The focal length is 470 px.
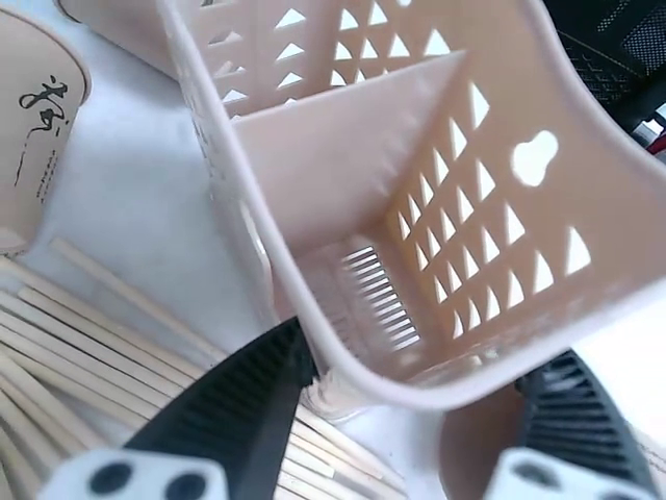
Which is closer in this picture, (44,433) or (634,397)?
(44,433)

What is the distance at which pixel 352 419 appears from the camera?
223 millimetres

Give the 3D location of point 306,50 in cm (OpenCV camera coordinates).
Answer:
(-1.6, -8.7, 20.5)

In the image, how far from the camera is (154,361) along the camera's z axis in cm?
21.1

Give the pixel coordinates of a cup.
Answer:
(31, 116)

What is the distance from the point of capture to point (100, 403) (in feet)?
0.637

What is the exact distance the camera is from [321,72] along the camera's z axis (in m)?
0.213

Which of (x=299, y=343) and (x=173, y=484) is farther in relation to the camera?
(x=299, y=343)

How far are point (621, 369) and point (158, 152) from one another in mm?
294

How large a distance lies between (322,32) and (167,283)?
0.450 ft

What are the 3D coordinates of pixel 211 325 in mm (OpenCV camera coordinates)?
(-64, 36, 228)

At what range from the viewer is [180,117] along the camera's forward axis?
27.3cm

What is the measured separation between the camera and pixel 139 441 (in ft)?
0.269

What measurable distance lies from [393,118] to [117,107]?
0.169m

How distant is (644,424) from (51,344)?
31.0 centimetres

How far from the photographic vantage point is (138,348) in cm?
21.2

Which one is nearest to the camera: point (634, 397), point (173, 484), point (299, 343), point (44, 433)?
point (173, 484)

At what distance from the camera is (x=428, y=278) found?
238 millimetres
